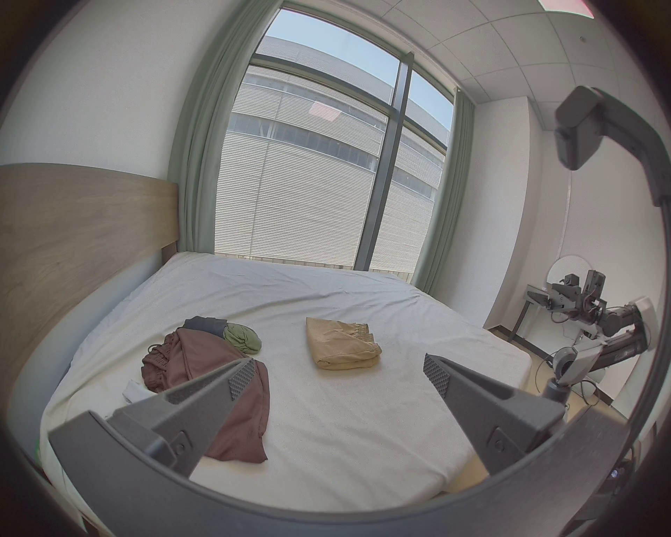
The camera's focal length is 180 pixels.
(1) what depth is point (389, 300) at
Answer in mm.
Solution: About 1149 mm.
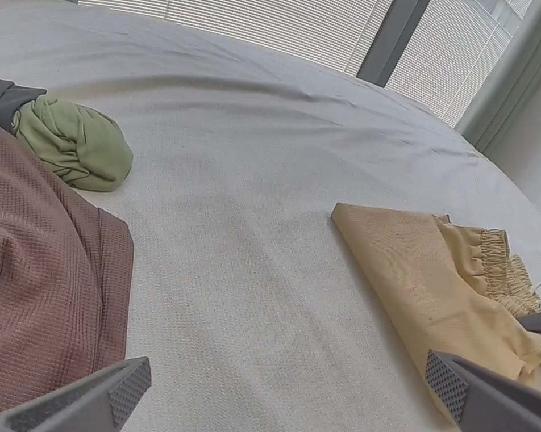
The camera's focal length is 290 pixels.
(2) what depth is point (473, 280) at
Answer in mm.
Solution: About 297 mm.
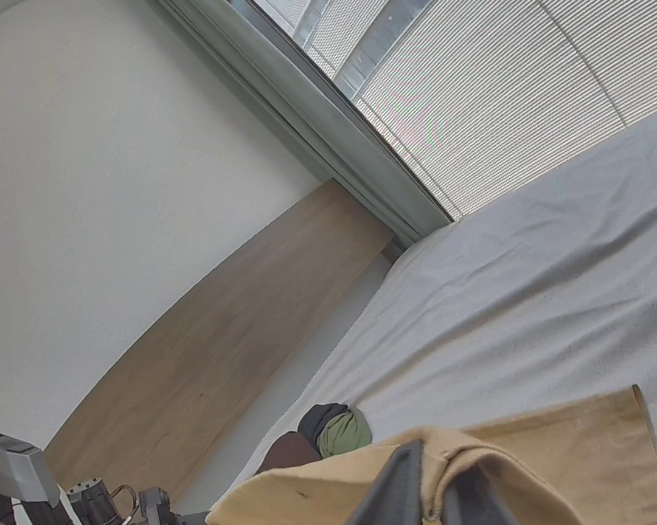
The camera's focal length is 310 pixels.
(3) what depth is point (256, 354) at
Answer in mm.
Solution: About 1046 mm.
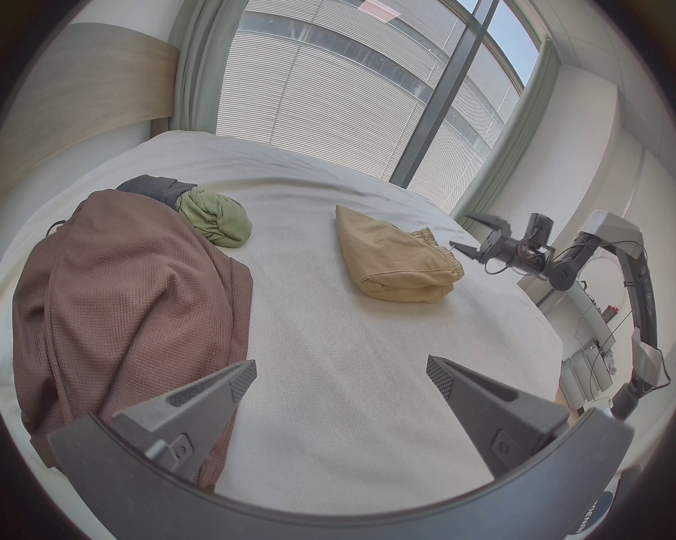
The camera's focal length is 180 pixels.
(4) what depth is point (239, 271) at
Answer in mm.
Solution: About 208 mm.
